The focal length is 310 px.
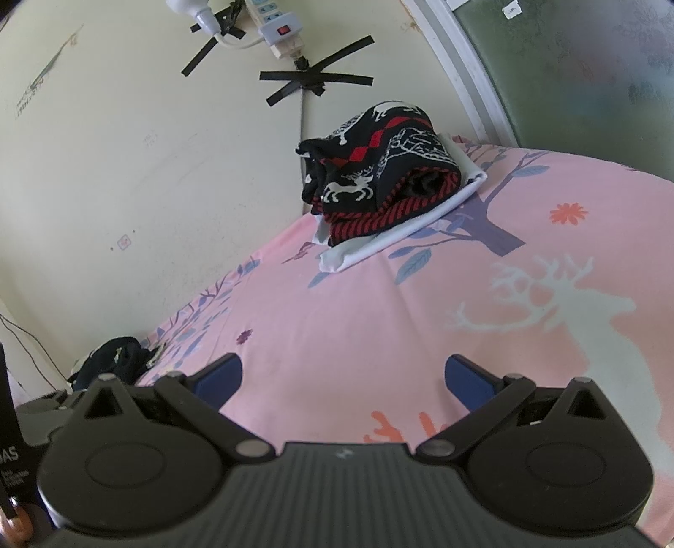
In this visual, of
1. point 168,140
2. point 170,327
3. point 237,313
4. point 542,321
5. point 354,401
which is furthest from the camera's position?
point 170,327

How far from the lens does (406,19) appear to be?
437 millimetres

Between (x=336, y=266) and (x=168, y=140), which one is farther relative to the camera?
(x=168, y=140)

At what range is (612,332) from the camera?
10.7cm

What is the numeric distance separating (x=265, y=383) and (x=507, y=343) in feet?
0.597

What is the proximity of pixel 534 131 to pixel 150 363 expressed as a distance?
726mm

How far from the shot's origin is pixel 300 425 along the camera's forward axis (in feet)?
0.601

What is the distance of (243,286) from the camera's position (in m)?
0.509

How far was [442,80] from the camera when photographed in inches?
19.40

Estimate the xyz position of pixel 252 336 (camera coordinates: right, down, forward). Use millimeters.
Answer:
(-90, 65, 319)

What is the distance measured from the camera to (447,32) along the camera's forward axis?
1.279 ft

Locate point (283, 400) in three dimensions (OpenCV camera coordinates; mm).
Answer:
(-39, 91, 210)

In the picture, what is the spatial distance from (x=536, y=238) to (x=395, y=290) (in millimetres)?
115

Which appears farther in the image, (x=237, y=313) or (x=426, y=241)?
(x=237, y=313)

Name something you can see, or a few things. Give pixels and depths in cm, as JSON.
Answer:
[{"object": "power strip", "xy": [277, 29], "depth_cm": 37.7}, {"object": "black strip", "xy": [344, 77], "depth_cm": 47.6}]

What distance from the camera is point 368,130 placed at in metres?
0.357

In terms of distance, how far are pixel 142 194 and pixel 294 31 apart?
0.402m

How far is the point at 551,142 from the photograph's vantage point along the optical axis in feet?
1.203
